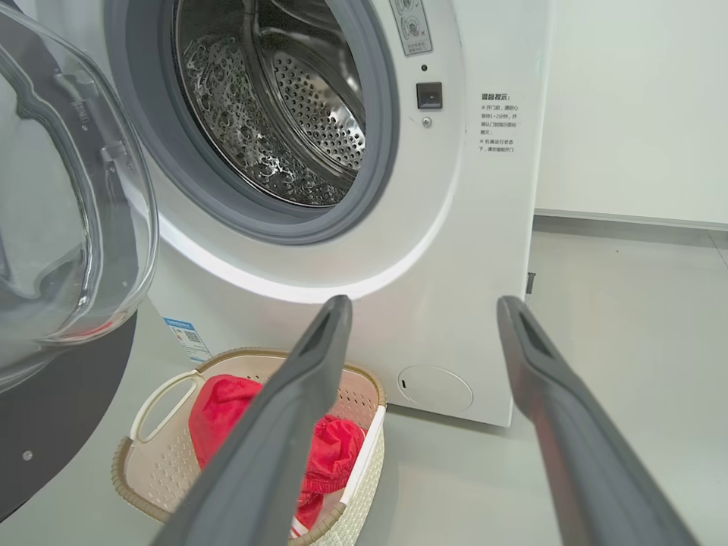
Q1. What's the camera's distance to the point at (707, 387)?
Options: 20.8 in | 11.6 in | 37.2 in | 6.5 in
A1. 20.8 in

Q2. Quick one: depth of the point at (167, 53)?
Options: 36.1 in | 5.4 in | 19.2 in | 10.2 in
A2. 19.2 in

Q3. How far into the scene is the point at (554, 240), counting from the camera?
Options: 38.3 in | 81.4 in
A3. 38.3 in

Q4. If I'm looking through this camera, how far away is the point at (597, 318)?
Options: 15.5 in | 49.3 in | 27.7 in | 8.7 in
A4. 27.7 in

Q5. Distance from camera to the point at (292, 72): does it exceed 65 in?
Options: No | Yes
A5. No

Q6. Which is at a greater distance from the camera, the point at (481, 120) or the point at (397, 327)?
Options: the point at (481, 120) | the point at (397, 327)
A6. the point at (397, 327)

